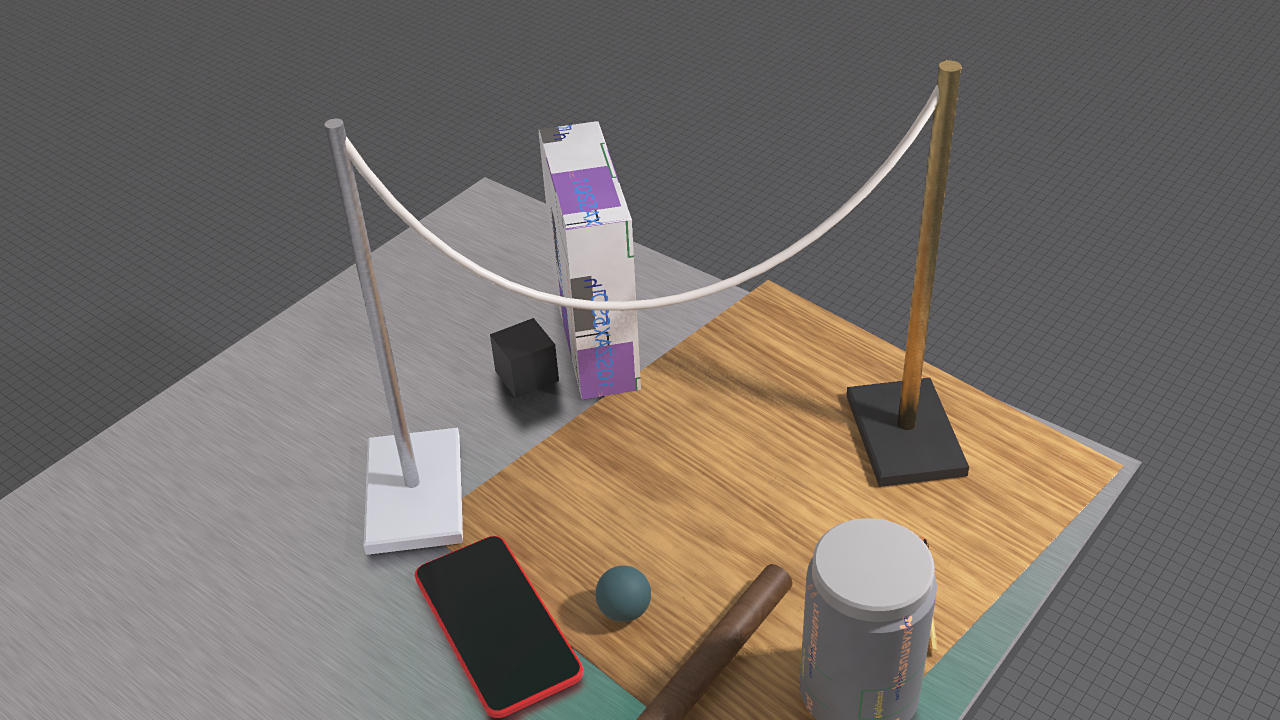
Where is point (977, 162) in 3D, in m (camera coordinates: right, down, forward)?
(0.678, -0.397, 2.707)

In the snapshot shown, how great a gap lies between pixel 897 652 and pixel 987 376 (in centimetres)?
141.5

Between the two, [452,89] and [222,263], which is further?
[452,89]

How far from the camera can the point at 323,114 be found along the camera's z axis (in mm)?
2956

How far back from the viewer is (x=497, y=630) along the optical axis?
1023 mm

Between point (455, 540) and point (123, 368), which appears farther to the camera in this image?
point (123, 368)

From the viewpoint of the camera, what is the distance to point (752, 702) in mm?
975

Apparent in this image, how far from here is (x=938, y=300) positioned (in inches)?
93.74

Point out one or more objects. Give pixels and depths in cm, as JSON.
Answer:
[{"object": "phone", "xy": [498, 626], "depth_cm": 102.6}, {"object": "box", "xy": [591, 257], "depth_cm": 112.5}]

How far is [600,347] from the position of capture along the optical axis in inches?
46.86

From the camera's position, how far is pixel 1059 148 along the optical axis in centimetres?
273.3

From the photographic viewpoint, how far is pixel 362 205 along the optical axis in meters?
2.681

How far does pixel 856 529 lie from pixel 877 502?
0.719ft

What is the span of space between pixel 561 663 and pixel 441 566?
5.48 inches

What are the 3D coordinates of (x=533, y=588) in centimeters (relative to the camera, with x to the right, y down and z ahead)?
(-8.3, 17.9, 105.3)

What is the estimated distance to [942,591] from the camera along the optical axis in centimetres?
104.4

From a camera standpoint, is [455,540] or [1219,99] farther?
[1219,99]

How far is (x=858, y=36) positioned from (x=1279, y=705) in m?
1.862
